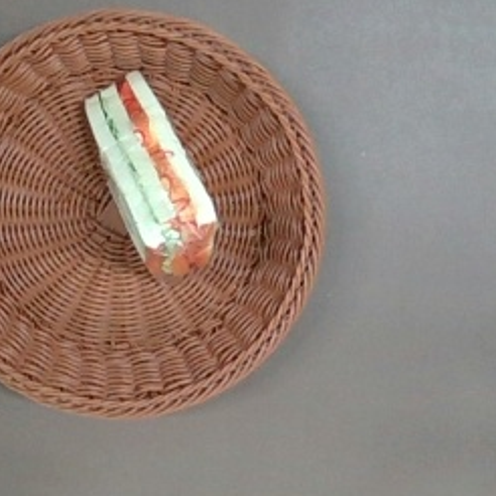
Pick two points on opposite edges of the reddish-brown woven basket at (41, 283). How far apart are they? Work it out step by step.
Actual span ≈ 28.8 cm
Edge pixels: (118, 11), (118, 416)
Span in pixels = 416 - 11 = 405 px
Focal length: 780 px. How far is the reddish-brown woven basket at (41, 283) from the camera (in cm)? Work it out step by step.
Depth = focal length × actual span / span in pixels = 780 × 28.8 / 405 = 55.5 cm
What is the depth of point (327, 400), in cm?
63.5
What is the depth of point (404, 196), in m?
0.612
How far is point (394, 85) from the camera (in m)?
0.599
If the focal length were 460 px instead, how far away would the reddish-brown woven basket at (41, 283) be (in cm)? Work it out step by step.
Depth = focal length × actual span / span in pixels = 460 × 28.8 / 405 = 32.7 cm
